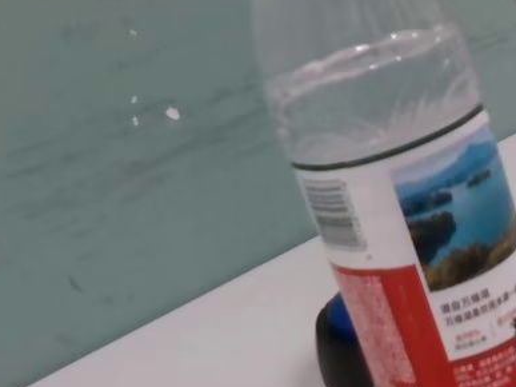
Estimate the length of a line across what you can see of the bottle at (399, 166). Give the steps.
Actual size ≈ 5.9 cm
Endpoints: (304, 194), (492, 139)
Apparent size = √((492 - 304)² + (194 - 139)²) = 196 px
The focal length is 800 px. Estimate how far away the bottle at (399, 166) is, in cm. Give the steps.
Distance = focal length × actual size / apparent size = 800 × 5.9 / 196 = 24.1 cm
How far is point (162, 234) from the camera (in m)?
0.54
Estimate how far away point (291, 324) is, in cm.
45.9
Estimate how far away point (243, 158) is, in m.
0.55
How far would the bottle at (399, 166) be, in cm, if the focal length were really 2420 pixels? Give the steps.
Distance = focal length × actual size / apparent size = 2420 × 5.9 / 196 = 72.8 cm
